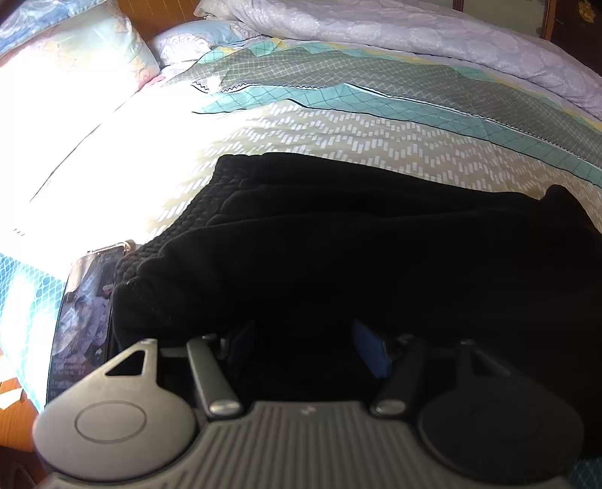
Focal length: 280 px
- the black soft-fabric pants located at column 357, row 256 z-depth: 15.4 cm
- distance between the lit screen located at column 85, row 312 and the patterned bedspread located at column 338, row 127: 32.5 cm
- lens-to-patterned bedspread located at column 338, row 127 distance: 30.6 cm
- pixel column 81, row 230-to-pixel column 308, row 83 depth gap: 15.2 cm
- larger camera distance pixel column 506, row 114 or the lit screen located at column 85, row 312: pixel column 506, row 114
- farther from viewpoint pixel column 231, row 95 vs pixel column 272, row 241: pixel column 231, row 95
